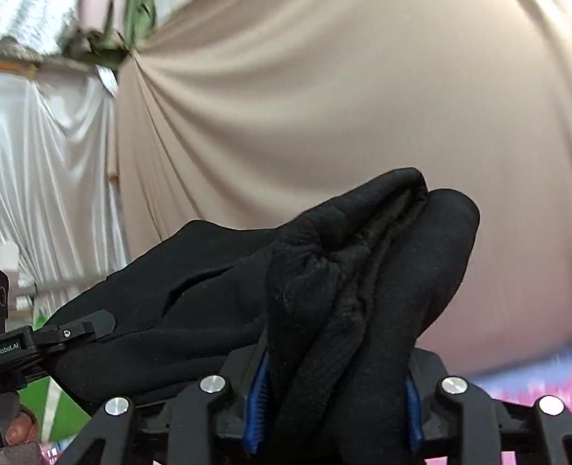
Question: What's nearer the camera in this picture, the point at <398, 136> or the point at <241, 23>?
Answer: the point at <398, 136>

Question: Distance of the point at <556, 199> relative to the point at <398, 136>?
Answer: 32.1cm

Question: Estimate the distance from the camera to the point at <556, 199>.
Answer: 44.6cm

